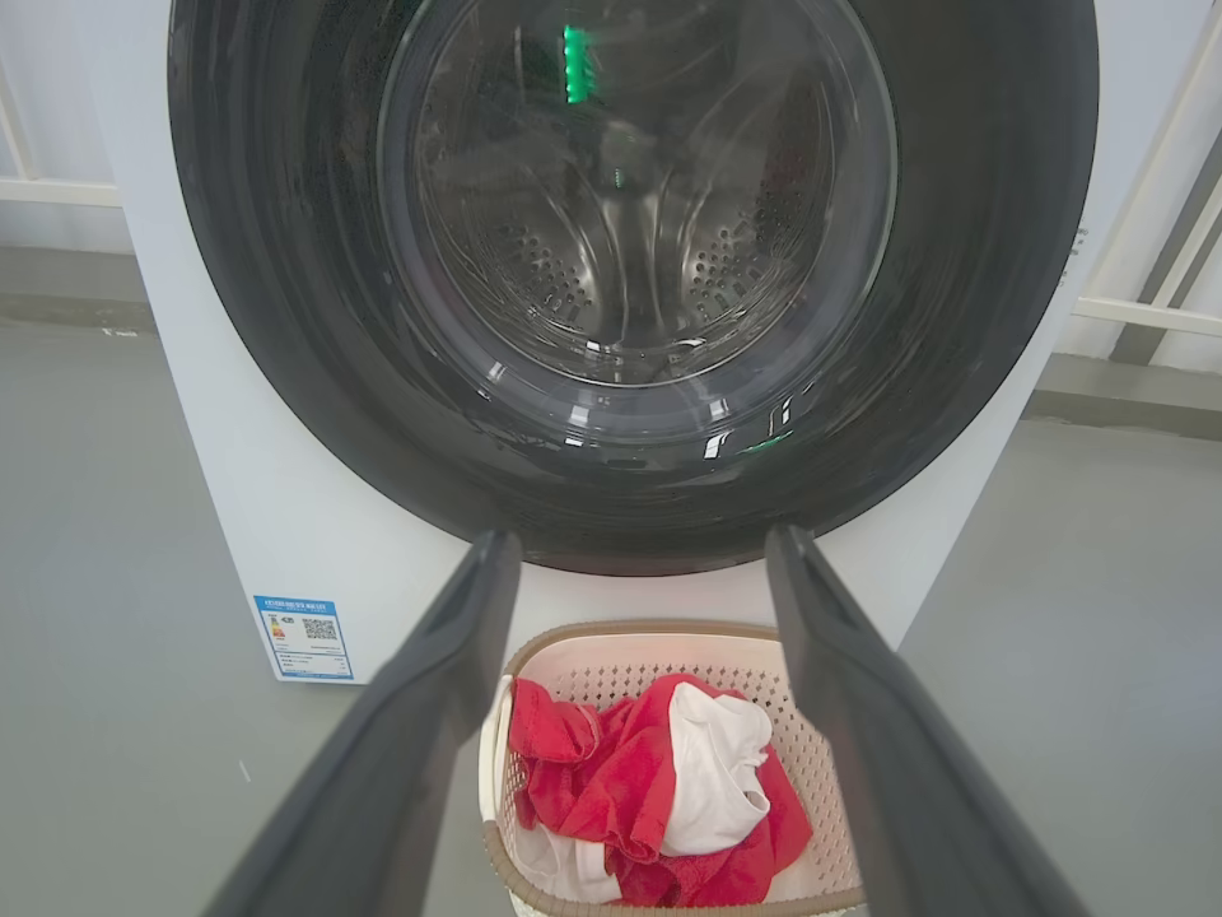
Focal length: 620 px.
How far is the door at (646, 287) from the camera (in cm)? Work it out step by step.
Physical size: about 48.7 cm
Edge pixels: (215, 287), (1052, 287)
Size in pixels = 1052 - 215 = 837 px
Distance = focal length * physical size / size in pixels = 620 * 48.7 / 837 = 36.1 cm
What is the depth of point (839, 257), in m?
0.41
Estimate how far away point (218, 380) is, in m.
0.41
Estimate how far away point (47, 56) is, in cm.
100.1
